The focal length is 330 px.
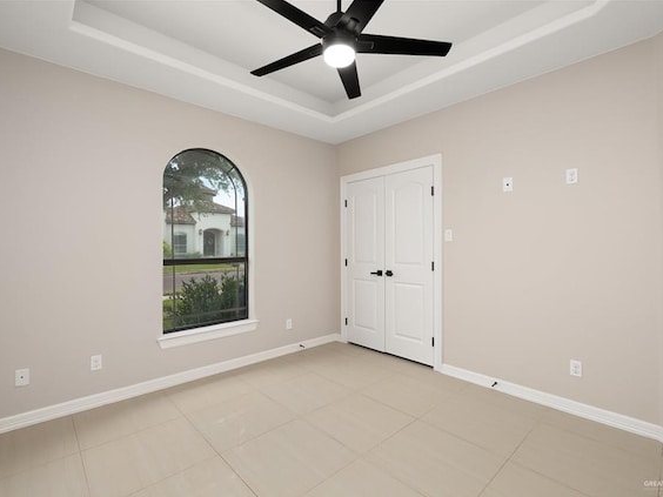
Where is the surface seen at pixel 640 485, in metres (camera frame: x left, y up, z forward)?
(-1.63, -1.25, 1.73)

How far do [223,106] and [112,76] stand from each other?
909 mm

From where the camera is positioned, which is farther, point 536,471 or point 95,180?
point 95,180

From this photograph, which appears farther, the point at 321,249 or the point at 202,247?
the point at 321,249

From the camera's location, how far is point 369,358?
12.3 ft

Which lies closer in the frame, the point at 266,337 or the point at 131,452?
the point at 131,452

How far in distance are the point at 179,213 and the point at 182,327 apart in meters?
1.12

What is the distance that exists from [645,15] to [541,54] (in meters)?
0.55

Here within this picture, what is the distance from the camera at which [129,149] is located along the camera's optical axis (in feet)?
9.34

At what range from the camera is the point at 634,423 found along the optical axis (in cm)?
223

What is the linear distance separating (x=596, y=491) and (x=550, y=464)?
0.24 meters

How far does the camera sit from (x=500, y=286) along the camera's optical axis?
291 centimetres

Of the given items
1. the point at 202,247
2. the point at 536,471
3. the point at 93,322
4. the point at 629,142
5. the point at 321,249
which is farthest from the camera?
the point at 321,249

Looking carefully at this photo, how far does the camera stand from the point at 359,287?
4226mm

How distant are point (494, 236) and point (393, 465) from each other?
6.66ft

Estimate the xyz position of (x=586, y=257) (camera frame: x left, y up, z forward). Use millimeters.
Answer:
(-1890, -71, 2443)

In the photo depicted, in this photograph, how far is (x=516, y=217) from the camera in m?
2.81

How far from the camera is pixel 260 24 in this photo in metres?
2.50

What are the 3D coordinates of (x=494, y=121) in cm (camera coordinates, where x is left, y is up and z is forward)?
(-145, 113, 294)

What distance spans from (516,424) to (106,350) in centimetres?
320

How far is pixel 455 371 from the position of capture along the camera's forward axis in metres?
3.21

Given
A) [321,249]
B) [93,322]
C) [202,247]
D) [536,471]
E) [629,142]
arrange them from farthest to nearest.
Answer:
[321,249]
[202,247]
[93,322]
[629,142]
[536,471]

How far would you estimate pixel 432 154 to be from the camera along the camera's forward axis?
3401 mm
